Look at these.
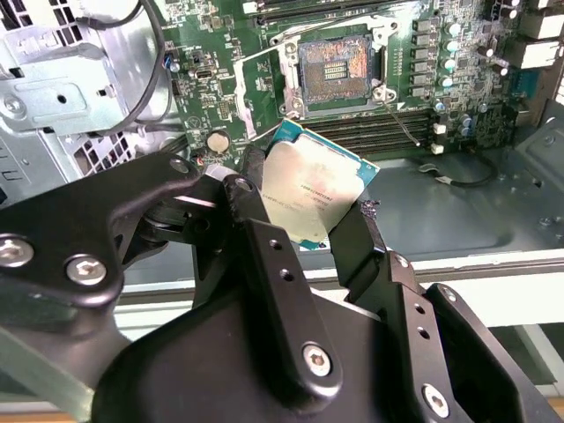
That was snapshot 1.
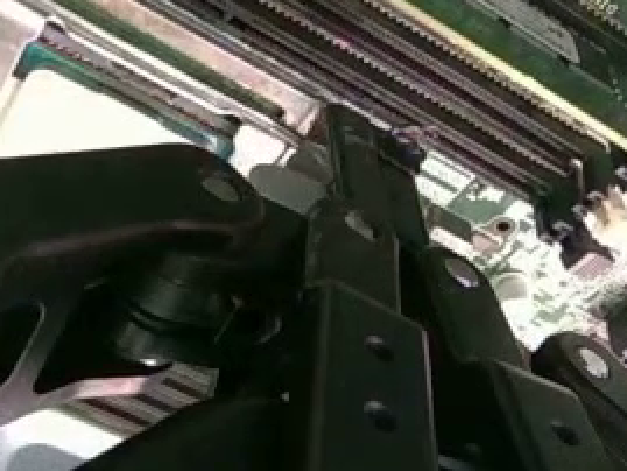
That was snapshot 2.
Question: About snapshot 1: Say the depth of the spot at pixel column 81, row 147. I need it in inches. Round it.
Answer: 11

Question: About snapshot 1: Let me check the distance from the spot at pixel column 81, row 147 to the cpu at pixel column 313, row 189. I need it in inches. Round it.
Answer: 9

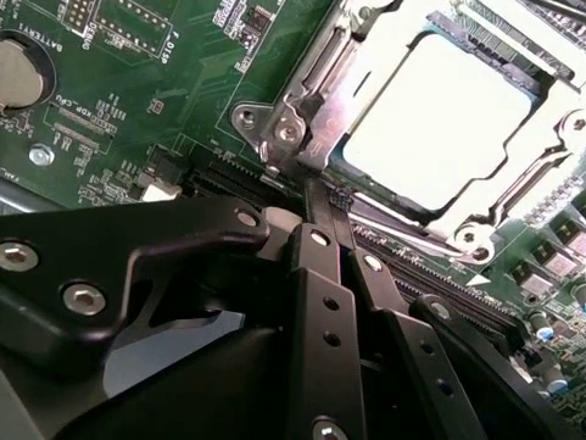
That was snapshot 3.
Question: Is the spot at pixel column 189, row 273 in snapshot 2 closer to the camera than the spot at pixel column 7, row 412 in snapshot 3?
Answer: nope

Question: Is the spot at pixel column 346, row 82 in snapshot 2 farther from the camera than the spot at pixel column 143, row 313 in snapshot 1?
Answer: nope

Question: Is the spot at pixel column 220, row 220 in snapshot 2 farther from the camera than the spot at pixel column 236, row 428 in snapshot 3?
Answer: yep

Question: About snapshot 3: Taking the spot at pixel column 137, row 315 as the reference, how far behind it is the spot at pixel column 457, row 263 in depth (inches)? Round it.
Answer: 3

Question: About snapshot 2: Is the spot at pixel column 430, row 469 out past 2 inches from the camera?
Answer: yep

